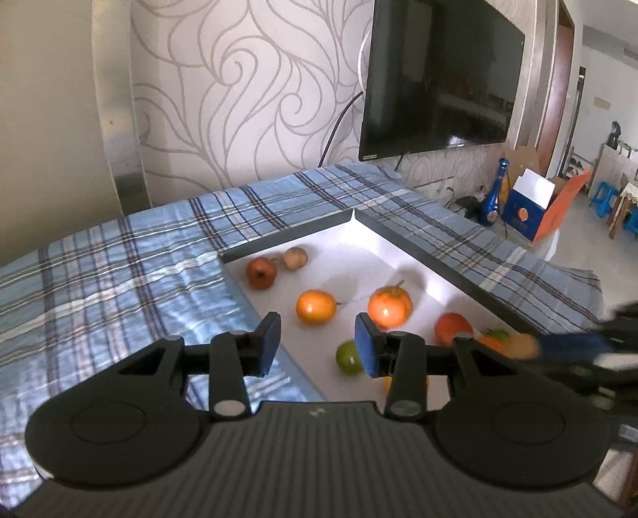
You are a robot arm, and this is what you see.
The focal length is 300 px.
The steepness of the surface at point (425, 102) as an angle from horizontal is 90°.
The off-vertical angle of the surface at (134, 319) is 90°.
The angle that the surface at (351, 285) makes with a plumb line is 90°.
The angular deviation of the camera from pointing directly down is 51°.
